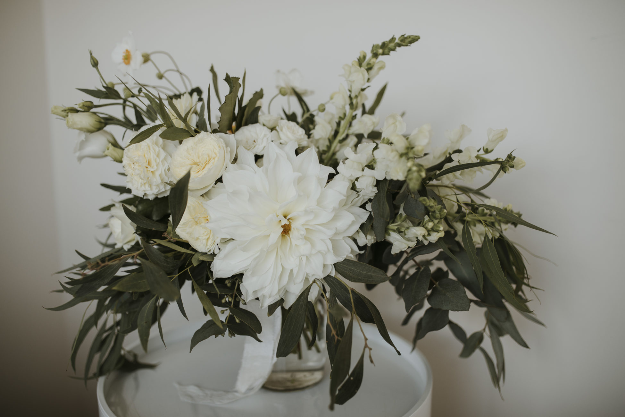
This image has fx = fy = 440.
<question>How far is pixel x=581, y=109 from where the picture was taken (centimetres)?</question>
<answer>68.9</answer>
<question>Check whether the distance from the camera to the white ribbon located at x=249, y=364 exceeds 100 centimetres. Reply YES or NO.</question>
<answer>NO</answer>
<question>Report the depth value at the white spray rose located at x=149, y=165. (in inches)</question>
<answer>19.4</answer>
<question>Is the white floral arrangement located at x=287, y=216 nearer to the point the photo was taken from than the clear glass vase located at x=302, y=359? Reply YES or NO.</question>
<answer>YES</answer>
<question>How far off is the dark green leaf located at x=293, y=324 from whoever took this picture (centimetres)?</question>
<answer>47.1</answer>
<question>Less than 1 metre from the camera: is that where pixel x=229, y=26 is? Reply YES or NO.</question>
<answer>YES</answer>
